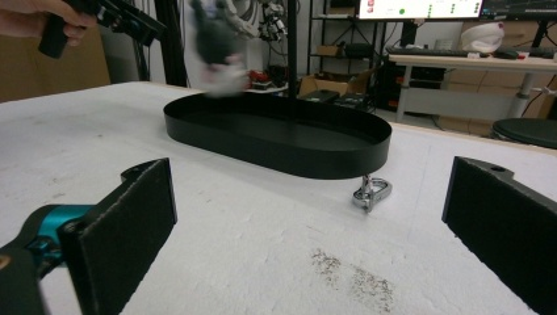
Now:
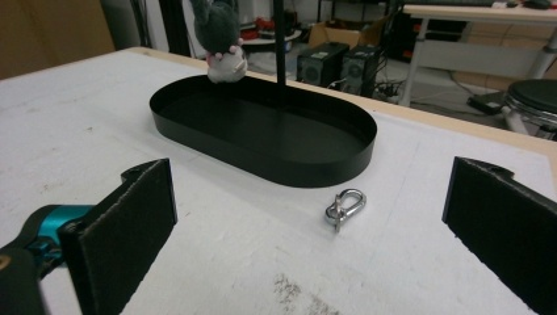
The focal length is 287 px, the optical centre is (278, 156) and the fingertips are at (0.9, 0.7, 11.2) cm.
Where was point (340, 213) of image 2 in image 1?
[370, 194]
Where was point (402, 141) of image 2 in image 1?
[414, 144]
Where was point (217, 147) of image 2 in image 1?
[233, 146]
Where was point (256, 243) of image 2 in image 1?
[286, 223]
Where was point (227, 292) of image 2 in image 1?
[261, 265]
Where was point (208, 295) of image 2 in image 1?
[240, 269]
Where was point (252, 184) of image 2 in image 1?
[273, 177]
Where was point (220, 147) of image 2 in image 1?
[236, 145]
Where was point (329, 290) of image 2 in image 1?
[371, 262]
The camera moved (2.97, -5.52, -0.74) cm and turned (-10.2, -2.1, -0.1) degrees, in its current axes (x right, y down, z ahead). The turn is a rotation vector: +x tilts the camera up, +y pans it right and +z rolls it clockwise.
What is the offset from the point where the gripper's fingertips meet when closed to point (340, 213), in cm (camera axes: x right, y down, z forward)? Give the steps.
Match in image 1: (370, 194)
Lens distortion: small
Corrected for the turn = (370, 194) rotated by (10.2, 2.1, 0.1) degrees = (381, 143)
Shift in y = 143 - 213 = -70 px
Pixels from centre = 143 - 156 = -13 px
Depth = (focal length · move down - pixels from centre · move ahead) / shift = (287 · (-5.52) - (-13) · (-0.74)) / (-70) = (-1584.24 - 9.62) / (-70) = -1593.86 / (-70) = 22.8 cm
Right of the camera = (x - centre x) · depth / focal length = (340 - 278) · 22.8 / 287 = 4.9 cm
Down from the camera = (y - centre y) · depth / focal length = (213 - 156) · 22.8 / 287 = 4.5 cm
From the fingertips = (right, down, depth) - fingertips = (4.9, 4.5, 22.8) - (0.9, 0.7, 11.2) = (4.0, 3.8, 11.6) cm
Would closing now pinch that exact spot? no
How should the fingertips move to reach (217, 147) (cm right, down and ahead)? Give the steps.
Match in image 1: (233, 146)
Lens distortion: small
Corrected for the turn = (233, 146) rotated by (10.2, 2.1, 0.1) degrees = (243, 94)
Shift in y = 94 - 147 = -53 px
Pixels from centre = 94 - 156 = -62 px
Depth = (focal length · move down - pixels from centre · move ahead) / shift = (287 · (-5.52) - (-62) · (-0.74)) / (-53) = (-1584.24 - 45.88) / (-53) = -1630.12 / (-53) = 30.8 cm
Right of the camera = (x - centre x) · depth / focal length = (217 - 278) · 30.8 / 287 = -6.5 cm
Down from the camera = (y - centre y) · depth / focal length = (147 - 156) · 30.8 / 287 = -1.0 cm
From the fingertips = (right, down, depth) - fingertips = (-6.5, -1.0, 30.8) - (0.9, 0.7, 11.2) = (-7.4, -1.7, 19.6) cm
Would closing now pinch that exact spot? no
